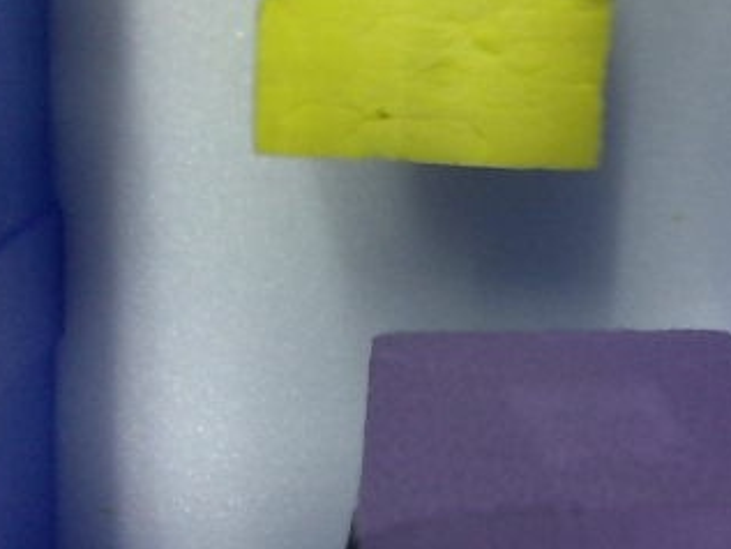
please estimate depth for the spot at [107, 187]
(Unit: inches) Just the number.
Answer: 10.6
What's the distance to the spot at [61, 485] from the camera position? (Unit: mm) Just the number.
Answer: 296
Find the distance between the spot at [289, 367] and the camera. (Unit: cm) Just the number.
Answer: 28.3
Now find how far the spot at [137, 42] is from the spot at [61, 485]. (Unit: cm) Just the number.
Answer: 11.9
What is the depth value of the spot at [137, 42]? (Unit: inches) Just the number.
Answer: 10.1
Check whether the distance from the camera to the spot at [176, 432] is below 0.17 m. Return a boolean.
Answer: False
